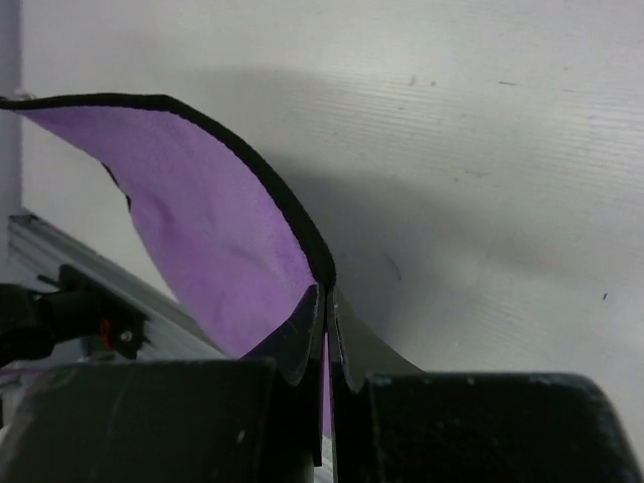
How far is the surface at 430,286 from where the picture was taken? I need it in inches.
Roughly 11.3 inches
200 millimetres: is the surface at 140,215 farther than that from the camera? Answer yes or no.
Yes
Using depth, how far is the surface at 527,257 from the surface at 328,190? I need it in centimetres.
Roughly 15.6 centimetres
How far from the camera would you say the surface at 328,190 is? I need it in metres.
Roughly 0.325 metres
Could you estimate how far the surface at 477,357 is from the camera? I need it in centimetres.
Roughly 27.5 centimetres
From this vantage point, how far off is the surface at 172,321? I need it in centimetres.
Roughly 45.9 centimetres
